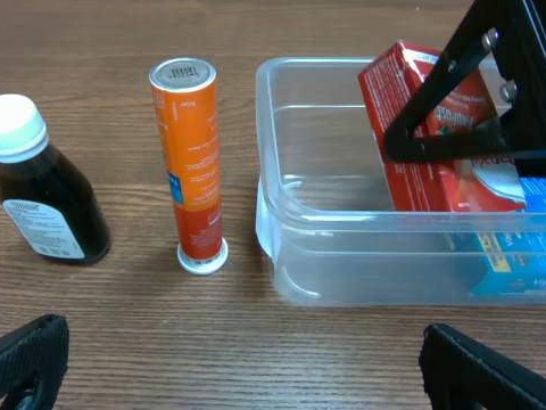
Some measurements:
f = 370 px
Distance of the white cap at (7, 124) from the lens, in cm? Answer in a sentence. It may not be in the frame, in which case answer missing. In camera coordinates, the white cap at (7, 124) has a depth of 15.9 cm.
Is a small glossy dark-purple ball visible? no
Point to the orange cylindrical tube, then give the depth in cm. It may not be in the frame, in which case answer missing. (191, 161), 16.8 cm
